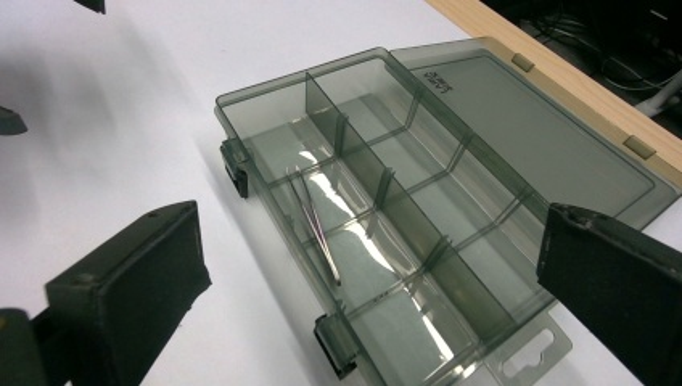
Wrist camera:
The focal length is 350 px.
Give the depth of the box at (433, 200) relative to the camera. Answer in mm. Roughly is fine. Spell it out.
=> Two hundred thirty-four millimetres.
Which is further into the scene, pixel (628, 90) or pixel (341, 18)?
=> Pixel (628, 90).
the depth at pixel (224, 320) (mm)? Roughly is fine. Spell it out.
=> One hundred eighty-two millimetres.
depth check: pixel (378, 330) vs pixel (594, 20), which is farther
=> Pixel (594, 20).
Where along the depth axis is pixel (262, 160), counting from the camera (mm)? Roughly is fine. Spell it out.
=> Two hundred forty-one millimetres.
